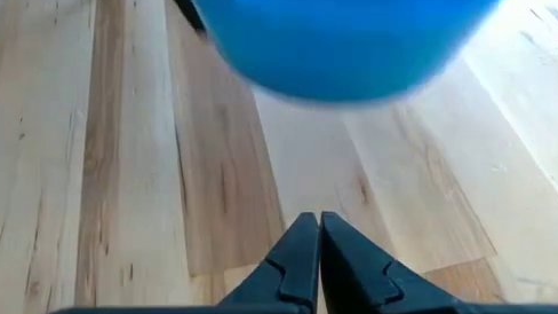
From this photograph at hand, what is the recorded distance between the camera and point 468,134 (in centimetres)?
19.6

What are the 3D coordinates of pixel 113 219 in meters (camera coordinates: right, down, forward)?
(-0.072, 0.027, 0.162)

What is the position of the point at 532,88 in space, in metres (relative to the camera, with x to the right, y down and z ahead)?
(0.152, -0.041, 0.217)

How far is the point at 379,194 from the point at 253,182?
0.06m

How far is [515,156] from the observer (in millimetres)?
188

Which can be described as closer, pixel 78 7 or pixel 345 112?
pixel 345 112

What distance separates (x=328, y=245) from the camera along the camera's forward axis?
8.4 cm

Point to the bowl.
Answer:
(348, 25)

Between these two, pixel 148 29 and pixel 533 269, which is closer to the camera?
pixel 533 269

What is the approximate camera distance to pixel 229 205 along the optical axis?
168mm

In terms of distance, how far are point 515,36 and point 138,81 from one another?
0.799 feet

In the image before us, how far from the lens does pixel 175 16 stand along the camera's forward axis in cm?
24.5

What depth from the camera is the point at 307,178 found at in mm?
177

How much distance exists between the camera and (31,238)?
0.16 m

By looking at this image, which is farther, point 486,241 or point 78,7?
point 78,7

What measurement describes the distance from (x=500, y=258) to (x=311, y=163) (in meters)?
0.09

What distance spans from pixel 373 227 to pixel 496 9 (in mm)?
203

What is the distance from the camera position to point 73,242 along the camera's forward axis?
15.6cm
